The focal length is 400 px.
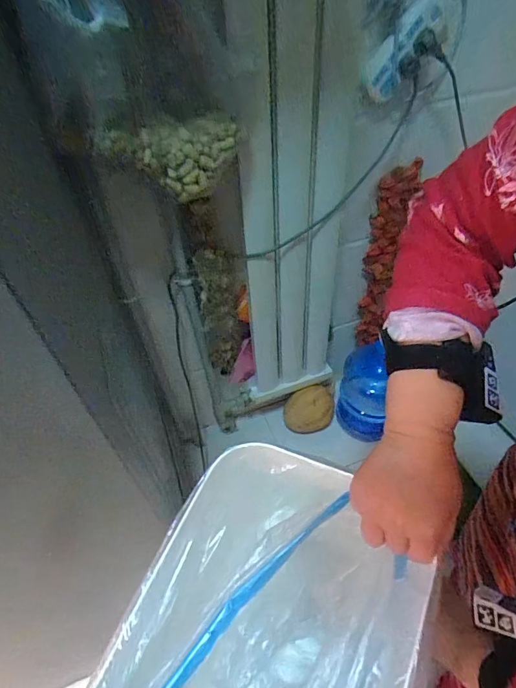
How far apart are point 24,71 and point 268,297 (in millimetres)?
652

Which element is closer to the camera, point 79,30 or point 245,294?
point 79,30

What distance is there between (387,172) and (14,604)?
1340mm

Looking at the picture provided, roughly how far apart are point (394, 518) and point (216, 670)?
0.866 feet

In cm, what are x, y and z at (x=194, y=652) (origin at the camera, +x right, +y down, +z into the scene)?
(-5.1, 25.1, 33.0)

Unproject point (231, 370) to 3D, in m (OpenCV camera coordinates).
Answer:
(-0.077, 0.077, 1.162)

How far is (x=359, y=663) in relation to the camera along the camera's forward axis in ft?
1.092

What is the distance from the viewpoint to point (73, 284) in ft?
2.761

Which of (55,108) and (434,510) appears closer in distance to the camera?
(434,510)

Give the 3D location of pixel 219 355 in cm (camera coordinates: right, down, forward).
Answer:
(-10.2, 3.2, 107.1)

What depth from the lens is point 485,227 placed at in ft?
0.970

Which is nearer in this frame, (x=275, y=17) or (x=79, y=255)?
(x=275, y=17)

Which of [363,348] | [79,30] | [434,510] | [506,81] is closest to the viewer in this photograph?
[434,510]

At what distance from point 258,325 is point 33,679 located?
0.986m

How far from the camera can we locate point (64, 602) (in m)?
1.031

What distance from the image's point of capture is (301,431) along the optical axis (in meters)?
1.330

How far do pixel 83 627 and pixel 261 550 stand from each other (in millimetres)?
955

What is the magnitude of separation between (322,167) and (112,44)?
458 mm

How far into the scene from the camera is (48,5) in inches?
15.69

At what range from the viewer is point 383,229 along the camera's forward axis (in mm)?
1004

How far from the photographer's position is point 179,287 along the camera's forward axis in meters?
0.886

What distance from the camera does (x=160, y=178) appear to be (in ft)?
1.938

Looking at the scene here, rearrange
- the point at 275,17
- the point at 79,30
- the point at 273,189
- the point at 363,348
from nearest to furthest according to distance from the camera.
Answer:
the point at 79,30 < the point at 275,17 < the point at 273,189 < the point at 363,348
